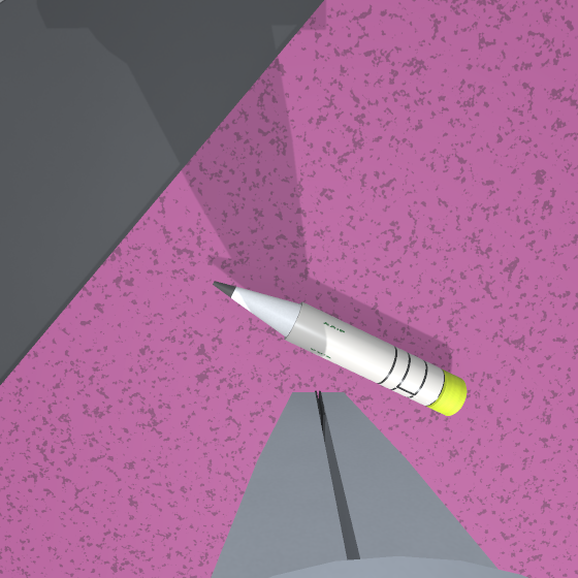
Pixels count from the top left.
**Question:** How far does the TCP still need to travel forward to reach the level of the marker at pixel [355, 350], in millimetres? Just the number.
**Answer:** 13

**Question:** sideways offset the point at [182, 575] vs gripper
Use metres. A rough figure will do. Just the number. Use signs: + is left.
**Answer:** 0.06

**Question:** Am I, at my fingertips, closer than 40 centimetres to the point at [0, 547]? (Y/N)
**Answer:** Y

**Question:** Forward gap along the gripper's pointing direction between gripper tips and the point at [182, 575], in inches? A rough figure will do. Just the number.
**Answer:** 1

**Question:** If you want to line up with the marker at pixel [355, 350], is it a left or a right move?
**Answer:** right

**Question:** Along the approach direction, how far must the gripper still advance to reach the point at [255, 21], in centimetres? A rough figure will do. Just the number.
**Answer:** 3

